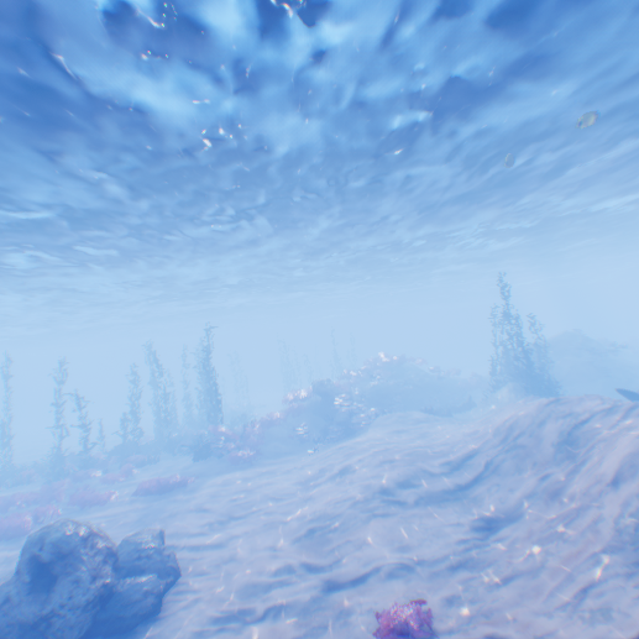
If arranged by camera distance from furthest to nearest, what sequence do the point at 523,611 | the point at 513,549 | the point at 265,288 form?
the point at 265,288 > the point at 513,549 > the point at 523,611

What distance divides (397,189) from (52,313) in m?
36.3

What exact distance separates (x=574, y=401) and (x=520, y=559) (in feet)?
19.8

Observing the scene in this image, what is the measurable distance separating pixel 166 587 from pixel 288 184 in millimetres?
14229

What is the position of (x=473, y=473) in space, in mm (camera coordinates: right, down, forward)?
(4908, 4881, 12856)

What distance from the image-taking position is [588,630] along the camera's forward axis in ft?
19.0

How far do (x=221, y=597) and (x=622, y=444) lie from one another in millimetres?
9723

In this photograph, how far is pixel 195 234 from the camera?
2114 centimetres

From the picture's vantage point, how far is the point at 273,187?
1656 centimetres

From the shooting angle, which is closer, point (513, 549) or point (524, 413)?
point (513, 549)

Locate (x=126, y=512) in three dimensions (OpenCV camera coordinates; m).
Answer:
(-8.10, 8.05, 16.85)

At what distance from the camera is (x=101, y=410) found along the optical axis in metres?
74.6

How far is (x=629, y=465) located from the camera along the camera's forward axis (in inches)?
320

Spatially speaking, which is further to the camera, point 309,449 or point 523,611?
point 309,449

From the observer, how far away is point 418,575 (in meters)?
8.95

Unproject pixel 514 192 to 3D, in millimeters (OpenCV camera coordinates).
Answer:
(10552, -6932, 21244)

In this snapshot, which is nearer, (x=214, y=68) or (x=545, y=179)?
(x=214, y=68)

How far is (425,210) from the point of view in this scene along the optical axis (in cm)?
2236

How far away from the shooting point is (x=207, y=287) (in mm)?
35853

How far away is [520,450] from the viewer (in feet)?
39.8

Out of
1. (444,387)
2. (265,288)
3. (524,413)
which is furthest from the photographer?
(265,288)

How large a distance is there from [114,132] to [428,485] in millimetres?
14477

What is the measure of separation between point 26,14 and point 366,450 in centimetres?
1714
